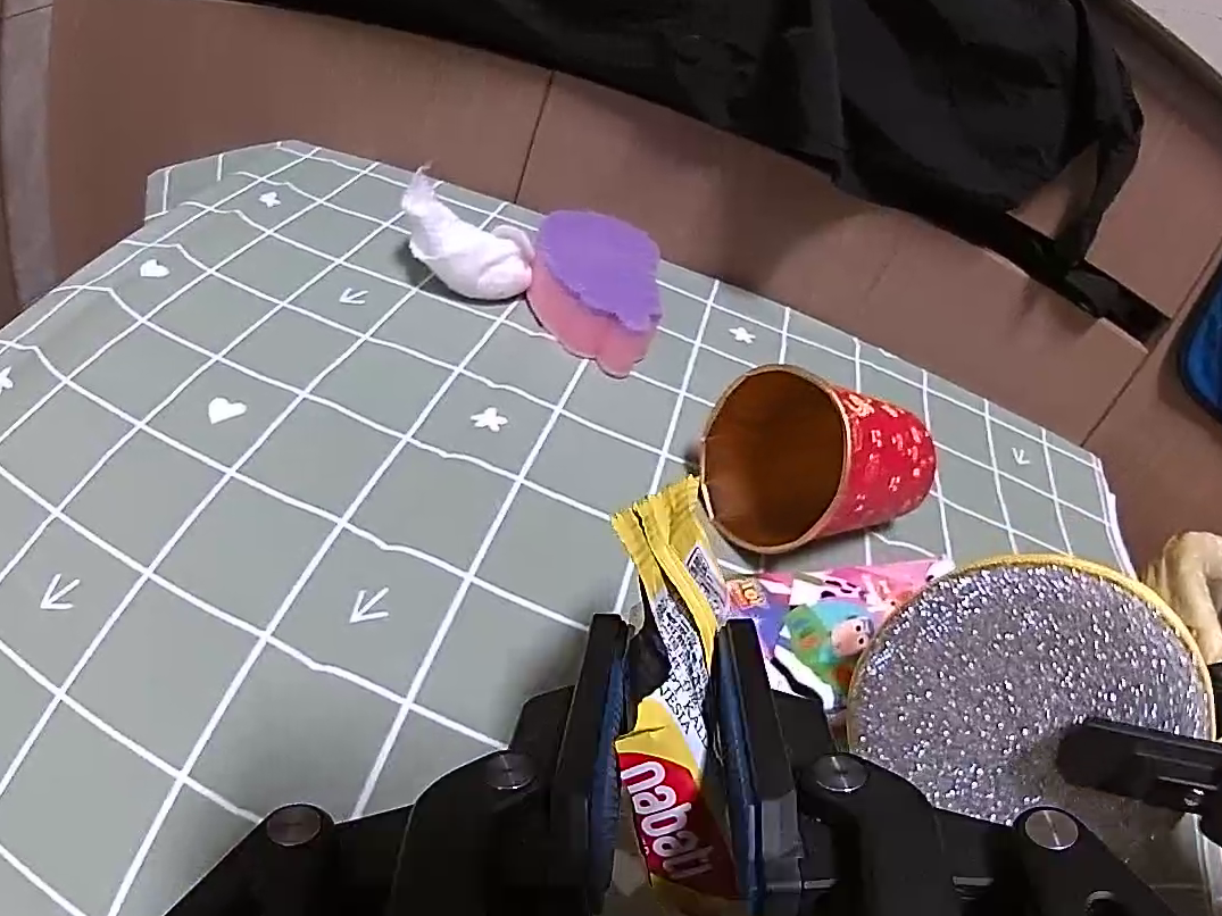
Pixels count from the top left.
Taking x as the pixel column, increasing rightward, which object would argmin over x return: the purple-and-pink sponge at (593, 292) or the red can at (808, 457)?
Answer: The purple-and-pink sponge
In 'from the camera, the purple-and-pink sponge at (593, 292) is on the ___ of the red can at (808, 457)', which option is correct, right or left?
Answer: Left
